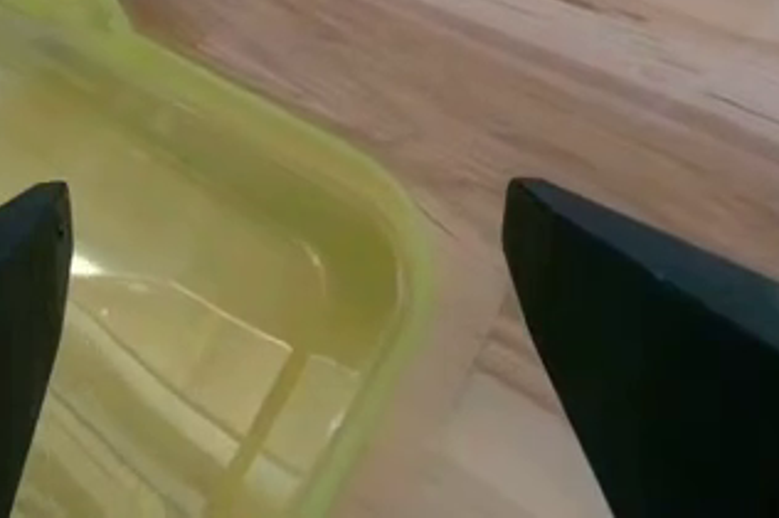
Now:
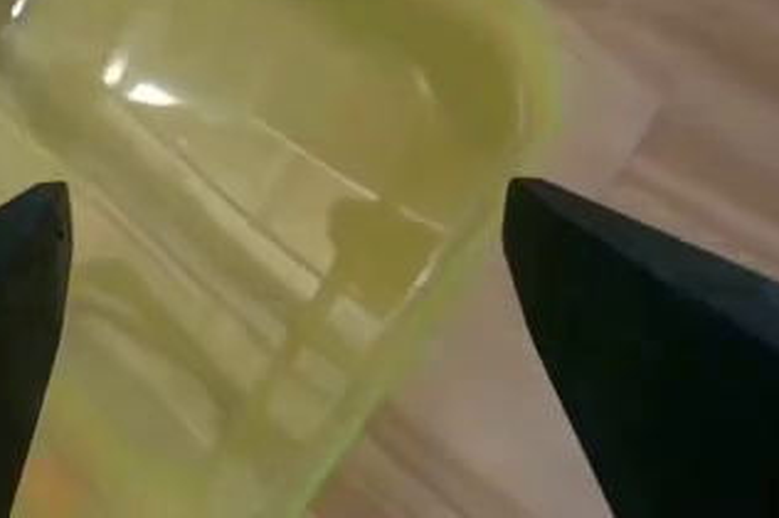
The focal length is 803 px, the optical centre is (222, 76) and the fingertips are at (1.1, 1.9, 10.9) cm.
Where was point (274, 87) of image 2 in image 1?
[187, 257]
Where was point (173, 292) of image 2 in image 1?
[99, 479]
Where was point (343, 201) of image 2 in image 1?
[261, 355]
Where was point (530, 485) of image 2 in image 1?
out of view
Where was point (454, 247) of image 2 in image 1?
[363, 392]
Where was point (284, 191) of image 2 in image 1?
[205, 358]
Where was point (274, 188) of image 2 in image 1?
[196, 356]
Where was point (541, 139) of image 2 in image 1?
[420, 301]
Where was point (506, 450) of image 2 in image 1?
out of view
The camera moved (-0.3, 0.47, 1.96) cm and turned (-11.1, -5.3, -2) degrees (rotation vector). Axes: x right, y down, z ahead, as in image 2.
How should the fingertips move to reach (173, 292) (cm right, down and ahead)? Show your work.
In image 1: (99, 479)
Lens distortion: small
With the camera's turn undone = (99, 479) rotated by (11.1, 5.3, 2) degrees = (170, 294)
Shift in x = 170 - 173 = -3 px, too small to triangulate
Depth by eye ~ 18.0 cm
Right of the camera = (x - centre x) * depth / focal length = (173 - 222) * 18.0 / 803 = -1.1 cm
Down from the camera = (y - centre y) * depth / focal length = (292 - 76) * 18.0 / 803 = 4.8 cm
Offset = (right, down, depth) - fingertips = (-1.1, 4.8, 18.0) - (1.1, 1.9, 10.9) = (-2.2, 2.9, 7.1) cm
Is that point where the fingertips would close? no
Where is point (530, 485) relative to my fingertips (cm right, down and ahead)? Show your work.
In image 1: out of view, so can't triangulate
Depth by eye ~ 13.8 cm
Right of the camera = (x - centre x) * depth / focal length = (530 - 222) * 13.8 / 803 = 5.3 cm
Down from the camera = (y - centre y) * depth / focal length = (485 - 76) * 13.8 / 803 = 7.0 cm
Offset = (right, down, depth) - fingertips = (5.3, 7.0, 13.8) - (1.1, 1.9, 10.9) = (4.2, 5.1, 2.9) cm
Is that point where the fingertips would close? no
